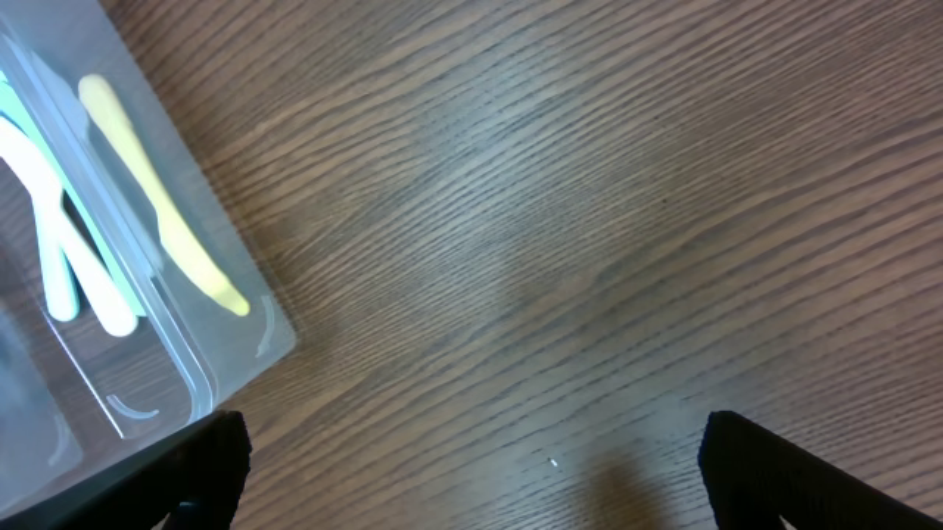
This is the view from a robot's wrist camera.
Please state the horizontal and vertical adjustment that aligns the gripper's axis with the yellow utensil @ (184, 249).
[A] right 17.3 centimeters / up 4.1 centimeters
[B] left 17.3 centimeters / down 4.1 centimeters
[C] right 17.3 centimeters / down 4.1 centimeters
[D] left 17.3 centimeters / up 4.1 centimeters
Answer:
[B] left 17.3 centimeters / down 4.1 centimeters
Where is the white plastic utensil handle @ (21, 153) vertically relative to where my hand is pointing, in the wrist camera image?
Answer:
up 0.9 centimeters
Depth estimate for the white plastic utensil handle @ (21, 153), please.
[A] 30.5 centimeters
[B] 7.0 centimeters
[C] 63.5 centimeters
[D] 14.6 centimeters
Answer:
[A] 30.5 centimeters
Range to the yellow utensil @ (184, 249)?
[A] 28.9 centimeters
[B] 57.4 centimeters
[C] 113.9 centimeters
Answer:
[A] 28.9 centimeters
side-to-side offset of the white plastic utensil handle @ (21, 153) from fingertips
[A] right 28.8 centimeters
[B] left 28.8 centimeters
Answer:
[B] left 28.8 centimeters
